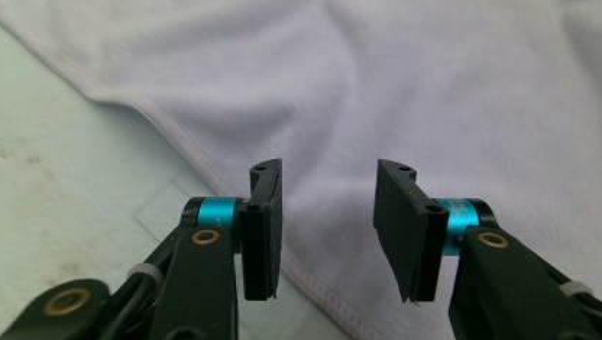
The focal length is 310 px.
nearer the camera, the spot at [510, 94] or the spot at [416, 262] ... The spot at [416, 262]
the spot at [25, 28] z distance from camera ... 167 mm
camera-nearest of the spot at [482, 251] and the spot at [581, 142] ... The spot at [482, 251]
far object the spot at [507, 96] vs the spot at [65, 239] ... The spot at [507, 96]
the spot at [510, 94] ↔ the spot at [416, 262] distance ... 126 mm
